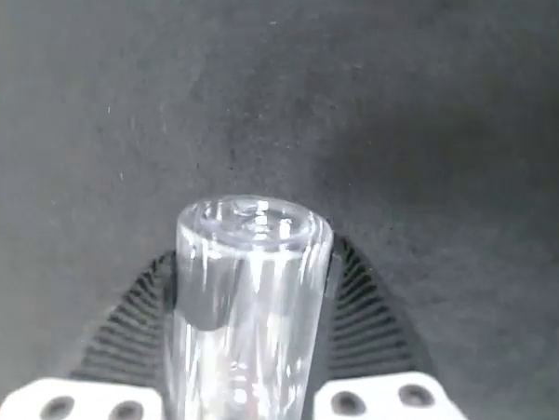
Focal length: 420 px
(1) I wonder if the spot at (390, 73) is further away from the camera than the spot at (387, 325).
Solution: Yes
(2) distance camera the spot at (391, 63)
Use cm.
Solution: About 13.6 centimeters
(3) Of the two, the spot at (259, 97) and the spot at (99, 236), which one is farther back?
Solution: The spot at (99, 236)
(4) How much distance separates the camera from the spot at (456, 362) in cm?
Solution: About 14.0 centimeters
